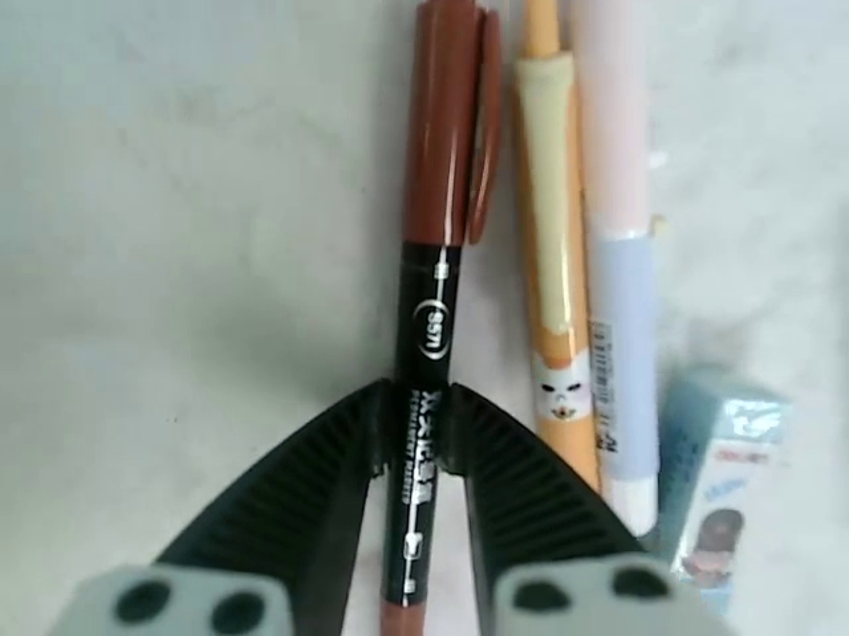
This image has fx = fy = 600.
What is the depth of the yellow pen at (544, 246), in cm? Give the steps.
True size ≈ 1.1 cm
Edge pixels: (522, 248), (583, 245)
Size in the image = √((583 - 522)² + (248 - 245)²) = 61 px
Depth = focal length · true size / size in the image = 600 · 1.1 / 61 = 10.8 cm
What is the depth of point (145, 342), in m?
0.11
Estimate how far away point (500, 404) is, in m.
0.12
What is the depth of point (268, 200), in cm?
11.0
